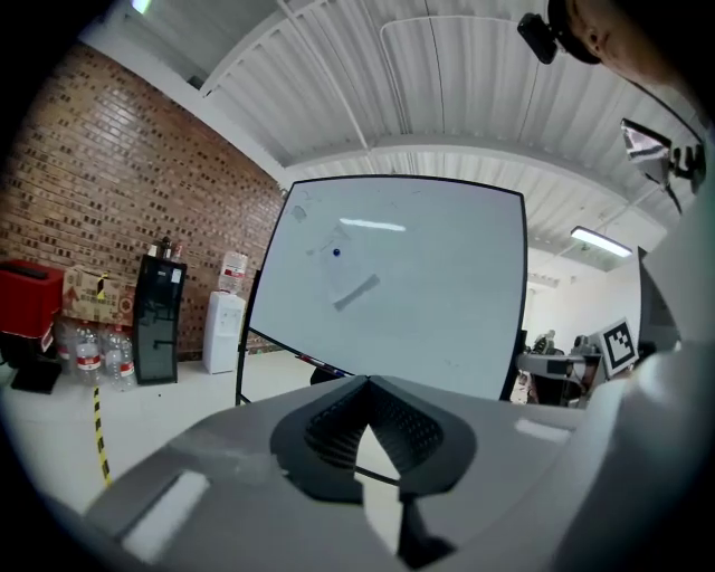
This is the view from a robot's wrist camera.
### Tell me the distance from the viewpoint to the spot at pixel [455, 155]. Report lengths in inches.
~53.6 inches

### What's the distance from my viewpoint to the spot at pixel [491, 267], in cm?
~49.2 centimetres

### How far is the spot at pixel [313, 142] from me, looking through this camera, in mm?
~1621 millimetres

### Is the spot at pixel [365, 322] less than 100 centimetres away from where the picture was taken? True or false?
True

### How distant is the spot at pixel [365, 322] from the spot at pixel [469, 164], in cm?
~204.3 centimetres

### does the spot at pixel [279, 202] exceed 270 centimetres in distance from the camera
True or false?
False

